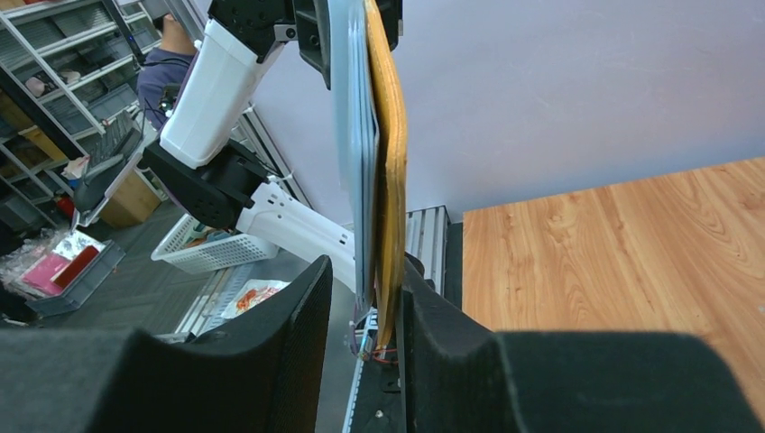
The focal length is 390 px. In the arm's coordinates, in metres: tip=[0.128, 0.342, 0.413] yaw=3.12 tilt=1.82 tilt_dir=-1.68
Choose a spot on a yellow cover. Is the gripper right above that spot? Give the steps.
Yellow cover: at (386, 85)
Where the gripper would land: below the picture
Error right in the picture ≈ 0.029 m
Error up in the picture ≈ -0.003 m
Picture right, in the arm's axes = (cos(yaw), sin(yaw)) = (cos(3.12), sin(3.12)) = (-1.000, 0.022)
Picture up, in the arm's axes = (-sin(yaw), cos(yaw)) = (-0.022, -1.000)
Move = error right * picture right + error up * picture up = 0.029 * (-1.000, 0.022) + (-0.003) * (-0.022, -1.000) = (-0.029, 0.004) m
New position = tip + move = (0.128, 0.342) + (-0.029, 0.004) = (0.099, 0.346) m
Distance to move = sqrt((-0.029)^2 + 0.004^2) = 0.029 m
Lined up (within 0.02 m)? 0.029 >= 0.02, so no
